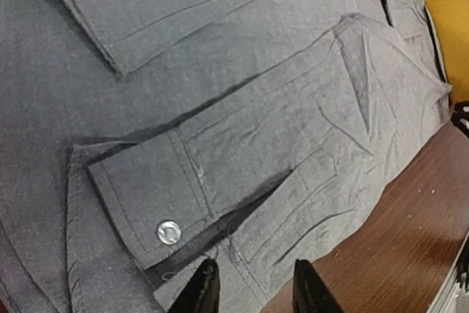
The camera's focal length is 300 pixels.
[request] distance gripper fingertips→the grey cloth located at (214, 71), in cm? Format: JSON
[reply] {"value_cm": 12}
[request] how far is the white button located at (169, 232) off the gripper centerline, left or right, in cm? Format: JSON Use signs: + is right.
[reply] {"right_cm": -4}
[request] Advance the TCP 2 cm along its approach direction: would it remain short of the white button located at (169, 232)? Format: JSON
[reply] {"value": true}
